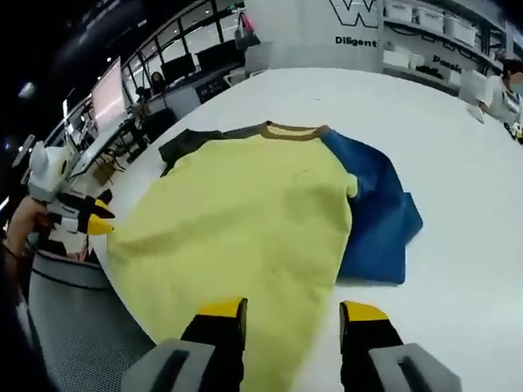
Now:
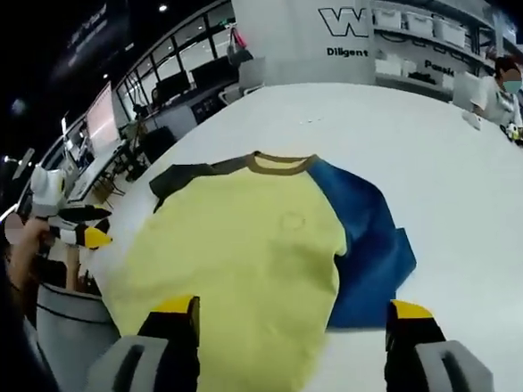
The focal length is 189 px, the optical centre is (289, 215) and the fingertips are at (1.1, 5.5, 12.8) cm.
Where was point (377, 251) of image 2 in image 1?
[387, 206]
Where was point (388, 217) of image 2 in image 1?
[396, 181]
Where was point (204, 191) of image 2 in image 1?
[217, 153]
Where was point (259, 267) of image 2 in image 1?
[270, 218]
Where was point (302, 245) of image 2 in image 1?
[314, 198]
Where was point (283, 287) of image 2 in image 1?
[294, 236]
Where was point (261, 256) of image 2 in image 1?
[274, 207]
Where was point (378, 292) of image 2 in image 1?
[386, 244]
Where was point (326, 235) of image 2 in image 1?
[338, 189]
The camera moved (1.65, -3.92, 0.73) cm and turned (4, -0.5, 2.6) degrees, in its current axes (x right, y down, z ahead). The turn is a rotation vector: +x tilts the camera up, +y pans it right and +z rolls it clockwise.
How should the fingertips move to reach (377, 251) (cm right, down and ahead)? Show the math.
Same point in image 1: (387, 206)
Lens distortion: too large to triangulate
Estimated depth: about 17.4 cm
Right of the camera: about 9.0 cm
Down from the camera: about 3.6 cm
From the fingertips = (right, down, depth) - fingertips = (9.0, 3.6, 17.4) - (1.1, 5.5, 12.8) = (7.9, -1.9, 4.6) cm
If I closed now, would that point be between the fingertips? no
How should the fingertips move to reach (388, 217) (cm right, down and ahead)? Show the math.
Same point in image 1: (396, 181)
Lens distortion: too large to triangulate
Estimated depth: about 19.5 cm
Right of the camera: about 11.4 cm
Down from the camera: about 0.2 cm
From the fingertips = (right, down, depth) - fingertips = (11.4, 0.2, 19.5) - (1.1, 5.5, 12.8) = (10.3, -5.3, 6.7) cm
If I closed now, would that point be between the fingertips? no
